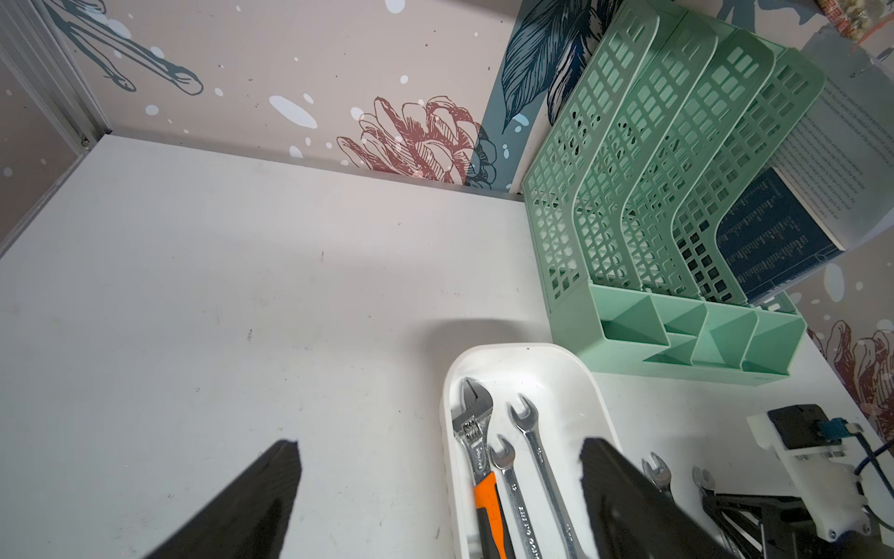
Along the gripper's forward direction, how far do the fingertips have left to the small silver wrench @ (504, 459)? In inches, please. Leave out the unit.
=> 5.7
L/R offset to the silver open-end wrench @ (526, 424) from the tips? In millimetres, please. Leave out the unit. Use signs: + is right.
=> 94
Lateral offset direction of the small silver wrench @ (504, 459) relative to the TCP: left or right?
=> right
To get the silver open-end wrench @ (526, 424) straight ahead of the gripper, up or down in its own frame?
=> down
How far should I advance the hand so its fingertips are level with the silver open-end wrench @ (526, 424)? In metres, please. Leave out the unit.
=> 0.176
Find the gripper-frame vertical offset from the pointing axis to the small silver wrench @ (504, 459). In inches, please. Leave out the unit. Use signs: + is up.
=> -8.5
